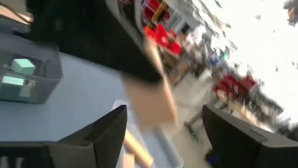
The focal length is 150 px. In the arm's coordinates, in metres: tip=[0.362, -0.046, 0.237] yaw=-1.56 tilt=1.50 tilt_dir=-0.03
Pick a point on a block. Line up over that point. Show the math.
Block: pixel (154, 105)
Where the gripper would land: (164, 109)
Offset right in the picture ≈ -0.009 m
Offset up in the picture ≈ -0.001 m
Picture right, in the arm's axes = (cos(yaw), sin(yaw)) = (cos(-1.56), sin(-1.56)) = (0.011, -1.000)
Picture up, in the arm's axes = (-sin(yaw), cos(yaw)) = (1.000, 0.011)
Move = offset right × picture right + offset up × picture up = -0.009 × (0.011, -1.000) + (-0.001) × (1.000, 0.011) = (-0.001, 0.009) m
Goal = tip + move = (0.362, -0.046) + (-0.001, 0.009) = (0.361, -0.037) m
Distance to move = √((-0.001)² + 0.009²) = 0.009 m
Lined up already (within 0.02 m)? 0.009 < 0.02, so yes
